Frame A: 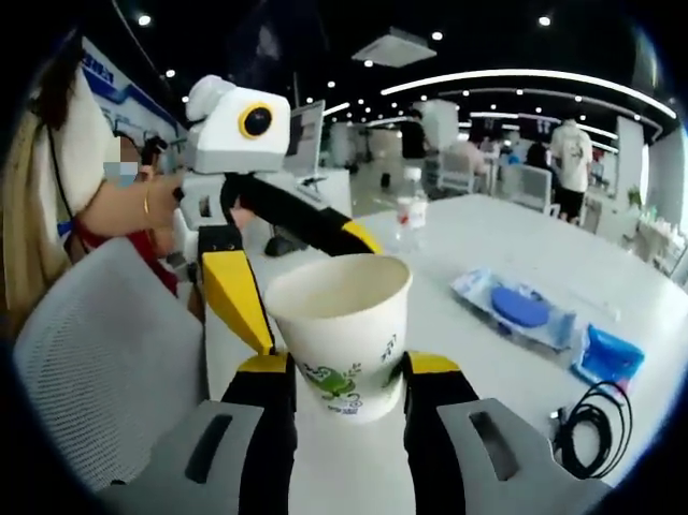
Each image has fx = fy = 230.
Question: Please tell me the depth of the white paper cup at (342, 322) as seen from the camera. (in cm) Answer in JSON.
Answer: {"answer_cm": 7.2}

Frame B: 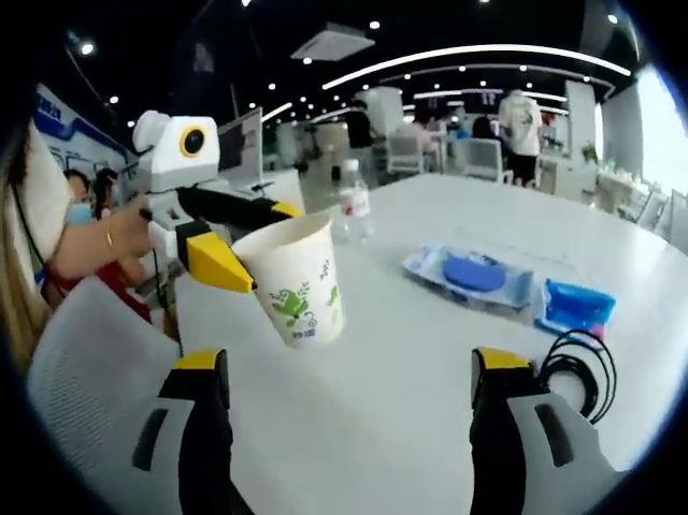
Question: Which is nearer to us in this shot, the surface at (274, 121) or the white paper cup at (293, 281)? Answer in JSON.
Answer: {"answer": "white paper cup at (293, 281)"}

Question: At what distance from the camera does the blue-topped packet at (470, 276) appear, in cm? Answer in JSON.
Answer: {"answer_cm": 31.1}

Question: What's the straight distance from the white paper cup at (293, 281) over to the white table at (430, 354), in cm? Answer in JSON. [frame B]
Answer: {"answer_cm": 18.7}

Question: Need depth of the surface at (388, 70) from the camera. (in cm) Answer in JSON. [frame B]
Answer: {"answer_cm": 387.0}

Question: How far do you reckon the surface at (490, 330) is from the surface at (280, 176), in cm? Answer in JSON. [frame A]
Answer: {"answer_cm": 30.4}

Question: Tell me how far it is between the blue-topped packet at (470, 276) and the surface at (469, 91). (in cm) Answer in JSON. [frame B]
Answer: {"answer_cm": 316.8}

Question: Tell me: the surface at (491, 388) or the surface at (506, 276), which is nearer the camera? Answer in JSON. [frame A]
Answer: {"answer": "surface at (491, 388)"}

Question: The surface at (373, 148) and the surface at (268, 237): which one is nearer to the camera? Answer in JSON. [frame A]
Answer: {"answer": "surface at (268, 237)"}

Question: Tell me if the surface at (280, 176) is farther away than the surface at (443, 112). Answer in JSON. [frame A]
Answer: {"answer": false}

